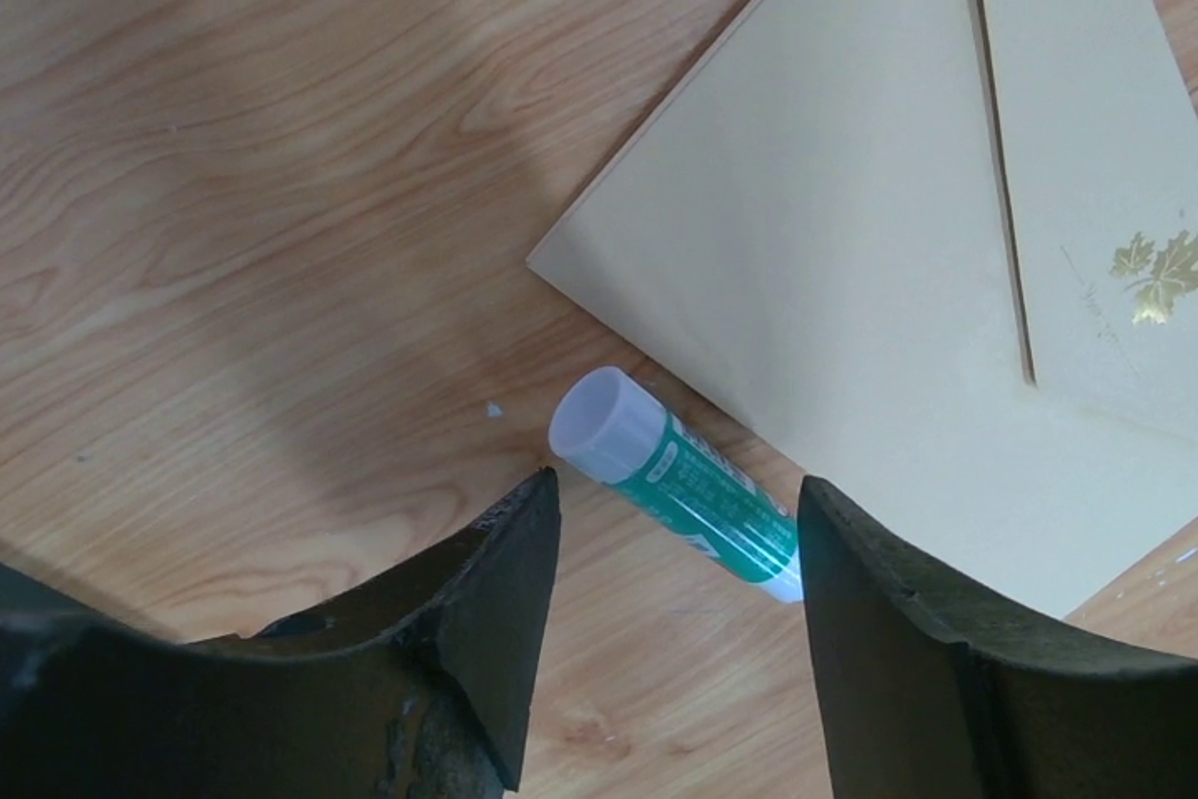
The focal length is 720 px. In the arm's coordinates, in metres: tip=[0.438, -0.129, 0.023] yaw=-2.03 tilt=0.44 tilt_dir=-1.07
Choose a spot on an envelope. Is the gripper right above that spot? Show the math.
Envelope: pixel (904, 233)
Going straight down, the gripper lands at: (678, 490)
Gap right in the picture ≈ 0.049 m
Gap up in the picture ≈ 0.049 m
Picture right, in the arm's axes = (cos(yaw), sin(yaw)) = (cos(-2.03), sin(-2.03)) = (-0.443, -0.896)
Picture up, in the arm's axes = (-sin(yaw), cos(yaw)) = (0.896, -0.443)
Move = gap right × picture right + gap up × picture up = 0.049 × (-0.443, -0.896) + 0.049 × (0.896, -0.443) = (0.022, -0.066) m
New position = tip + move = (0.438, -0.129) + (0.022, -0.066) = (0.460, -0.195) m
Length of the move = √(0.022² + (-0.066)²) = 0.070 m
Lined up (within 0.02 m)? 0.070 ≥ 0.02, so no
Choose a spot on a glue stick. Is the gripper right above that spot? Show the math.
Glue stick: pixel (621, 440)
Going straight down, the gripper lands at: (678, 490)
Gap right in the picture ≈ -0.013 m
Gap up in the picture ≈ 0.019 m
Picture right, in the arm's axes = (cos(yaw), sin(yaw)) = (cos(-2.03), sin(-2.03)) = (-0.443, -0.896)
Picture up, in the arm's axes = (-sin(yaw), cos(yaw)) = (0.896, -0.443)
Move = gap right × picture right + gap up × picture up = -0.013 × (-0.443, -0.896) + 0.019 × (0.896, -0.443) = (0.023, 0.003) m
New position = tip + move = (0.438, -0.129) + (0.023, 0.003) = (0.461, -0.126) m
Length of the move = √(0.023² + 0.003²) = 0.023 m
Lined up (within 0.02 m)? 0.023 ≥ 0.02, so no
